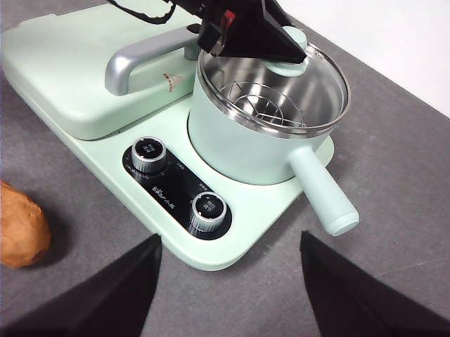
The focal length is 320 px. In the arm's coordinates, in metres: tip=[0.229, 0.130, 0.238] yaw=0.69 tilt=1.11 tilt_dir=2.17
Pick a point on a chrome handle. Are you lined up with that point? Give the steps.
Chrome handle: at (148, 49)
Spot straight below the gripper: below the picture
Gap right in the picture ≈ -0.075 m
Gap up in the picture ≈ 0.246 m
Picture right, in the arm's axes = (cos(yaw), sin(yaw)) = (cos(0.69), sin(0.69)) = (0.771, 0.637)
Picture up, in the arm's axes = (-sin(yaw), cos(yaw)) = (-0.637, 0.771)
Move = gap right × picture right + gap up × picture up = -0.075 × (0.771, 0.637) + 0.246 × (-0.637, 0.771) = (-0.215, 0.142) m
Target = tip + move = (0.229, 0.130) + (-0.215, 0.142) = (0.014, 0.272) m
Length of the move = √((-0.215)² + 0.142²) = 0.258 m
Lined up (within 0.02 m)? 0.258 ≥ 0.02, so no
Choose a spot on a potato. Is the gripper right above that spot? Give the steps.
Potato: at (25, 231)
Spot straight below the gripper: below the picture
Gap right in the picture ≈ -0.148 m
Gap up in the picture ≈ 0.080 m
Picture right, in the arm's axes = (cos(yaw), sin(yaw)) = (cos(0.69), sin(0.69)) = (0.771, 0.637)
Picture up, in the arm's axes = (-sin(yaw), cos(yaw)) = (-0.637, 0.771)
Move = gap right × picture right + gap up × picture up = -0.148 × (0.771, 0.637) + 0.080 × (-0.637, 0.771) = (-0.165, -0.033) m
Target = tip + move = (0.229, 0.130) + (-0.165, -0.033) = (0.064, 0.097) m
Length of the move = √((-0.165)² + (-0.033)²) = 0.168 m
Lined up (within 0.02 m)? 0.168 ≥ 0.02, so no
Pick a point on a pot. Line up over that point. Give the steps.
Pot: at (268, 140)
Spot straight below the gripper: below the picture
Gap right in the picture ≈ 0.049 m
Gap up in the picture ≈ 0.149 m
Picture right, in the arm's axes = (cos(yaw), sin(yaw)) = (cos(0.69), sin(0.69)) = (0.771, 0.637)
Picture up, in the arm's axes = (-sin(yaw), cos(yaw)) = (-0.637, 0.771)
Move = gap right × picture right + gap up × picture up = 0.049 × (0.771, 0.637) + 0.149 × (-0.637, 0.771) = (-0.057, 0.146) m
Target = tip + move = (0.229, 0.130) + (-0.057, 0.146) = (0.172, 0.276) m
Length of the move = √((-0.057)² + 0.146²) = 0.157 m
Lined up before moving (within 0.02 m)? 0.157 ≥ 0.02, so no
